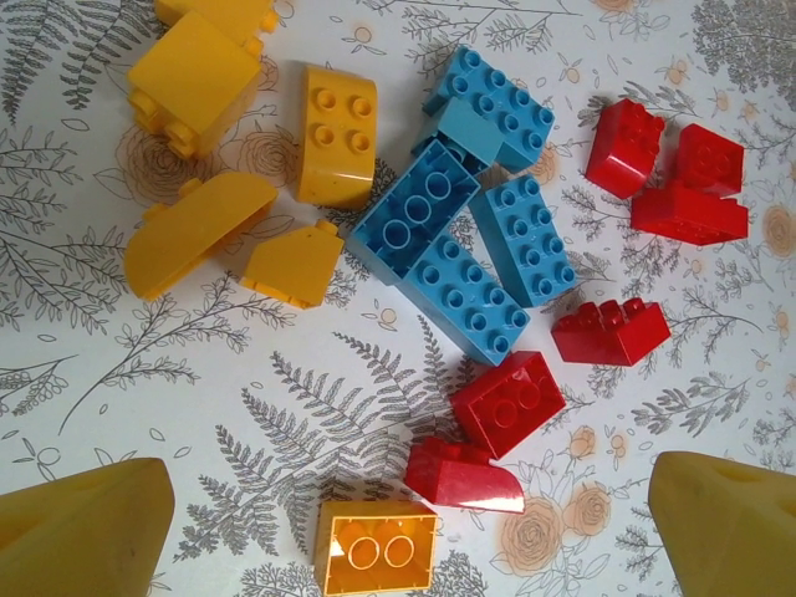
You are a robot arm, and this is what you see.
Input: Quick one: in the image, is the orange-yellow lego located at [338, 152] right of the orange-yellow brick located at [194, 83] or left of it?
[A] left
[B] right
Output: B
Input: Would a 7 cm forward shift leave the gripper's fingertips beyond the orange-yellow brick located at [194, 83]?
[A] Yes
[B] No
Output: B
